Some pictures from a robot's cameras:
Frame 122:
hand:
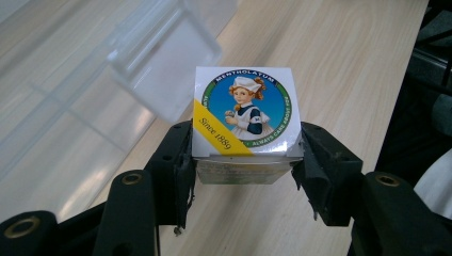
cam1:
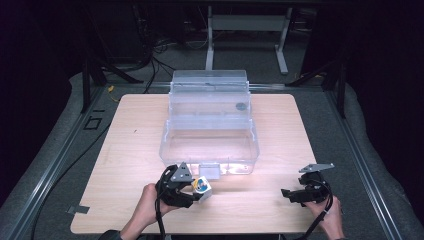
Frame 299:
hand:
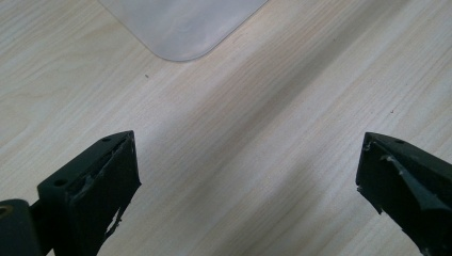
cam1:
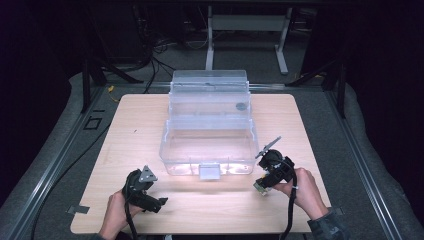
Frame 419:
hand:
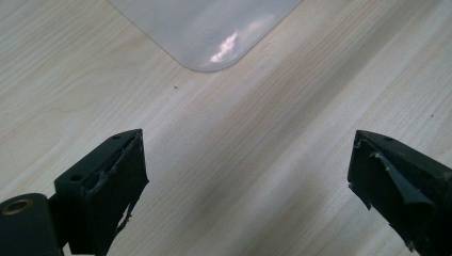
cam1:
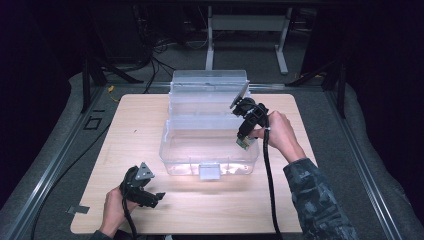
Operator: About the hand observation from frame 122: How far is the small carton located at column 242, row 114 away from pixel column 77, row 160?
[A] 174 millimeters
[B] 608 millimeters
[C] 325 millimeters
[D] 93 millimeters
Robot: A
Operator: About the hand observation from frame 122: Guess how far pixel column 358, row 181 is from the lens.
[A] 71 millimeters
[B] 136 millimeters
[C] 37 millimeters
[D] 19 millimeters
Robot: A
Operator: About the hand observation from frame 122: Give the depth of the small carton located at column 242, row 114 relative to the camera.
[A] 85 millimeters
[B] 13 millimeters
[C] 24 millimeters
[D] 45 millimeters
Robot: A
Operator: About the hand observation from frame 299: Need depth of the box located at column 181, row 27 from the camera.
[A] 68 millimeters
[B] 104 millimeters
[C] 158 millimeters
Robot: C
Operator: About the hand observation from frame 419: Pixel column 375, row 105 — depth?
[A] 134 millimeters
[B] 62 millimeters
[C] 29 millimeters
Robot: A
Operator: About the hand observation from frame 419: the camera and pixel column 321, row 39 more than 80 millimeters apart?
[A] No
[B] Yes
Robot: B
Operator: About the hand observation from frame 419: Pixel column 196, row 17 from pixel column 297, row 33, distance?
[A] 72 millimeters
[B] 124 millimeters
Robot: A
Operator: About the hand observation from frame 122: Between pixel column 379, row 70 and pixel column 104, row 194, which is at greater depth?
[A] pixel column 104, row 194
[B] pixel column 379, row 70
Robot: B
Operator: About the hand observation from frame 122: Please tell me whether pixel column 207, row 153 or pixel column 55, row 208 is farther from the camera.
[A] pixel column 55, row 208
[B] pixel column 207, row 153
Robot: A
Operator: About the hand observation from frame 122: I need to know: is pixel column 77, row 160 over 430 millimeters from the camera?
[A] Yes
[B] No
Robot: B
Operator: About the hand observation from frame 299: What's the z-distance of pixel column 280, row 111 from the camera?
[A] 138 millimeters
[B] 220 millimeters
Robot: A
